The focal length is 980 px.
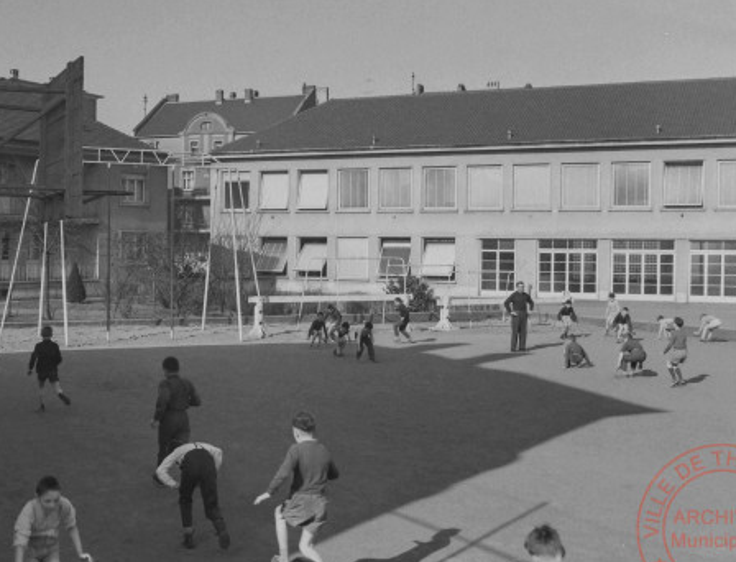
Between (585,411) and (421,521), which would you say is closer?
(421,521)

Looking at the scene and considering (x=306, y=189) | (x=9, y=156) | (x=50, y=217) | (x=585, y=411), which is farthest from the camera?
(x=306, y=189)

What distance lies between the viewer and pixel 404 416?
15.1 m

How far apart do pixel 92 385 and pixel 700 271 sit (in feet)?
94.0

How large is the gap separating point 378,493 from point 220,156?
33.9 meters

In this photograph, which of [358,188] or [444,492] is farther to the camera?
[358,188]

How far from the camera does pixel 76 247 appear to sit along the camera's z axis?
3658 cm

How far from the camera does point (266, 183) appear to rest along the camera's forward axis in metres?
45.0

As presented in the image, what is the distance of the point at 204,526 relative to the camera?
9.66 meters

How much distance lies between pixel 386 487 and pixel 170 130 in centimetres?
6799

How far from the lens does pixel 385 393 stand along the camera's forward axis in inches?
673

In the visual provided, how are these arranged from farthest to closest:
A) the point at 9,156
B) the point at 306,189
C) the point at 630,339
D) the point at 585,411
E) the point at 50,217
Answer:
the point at 306,189, the point at 9,156, the point at 630,339, the point at 585,411, the point at 50,217

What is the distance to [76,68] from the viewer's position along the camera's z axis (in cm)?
1062

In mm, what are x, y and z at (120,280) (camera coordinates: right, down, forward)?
(-8435, -23, 33110)

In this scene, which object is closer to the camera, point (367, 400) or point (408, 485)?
point (408, 485)

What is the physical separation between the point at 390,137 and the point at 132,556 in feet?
121

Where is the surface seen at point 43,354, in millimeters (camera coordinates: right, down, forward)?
(-4755, 1075, 14204)

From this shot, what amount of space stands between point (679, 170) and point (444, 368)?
22.9 meters

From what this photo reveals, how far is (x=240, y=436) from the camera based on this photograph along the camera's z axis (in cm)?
1348

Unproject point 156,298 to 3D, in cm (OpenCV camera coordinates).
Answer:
(-692, 57, 3190)

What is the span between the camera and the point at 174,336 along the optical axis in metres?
25.0

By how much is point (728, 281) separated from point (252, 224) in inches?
740

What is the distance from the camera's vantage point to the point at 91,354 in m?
21.0
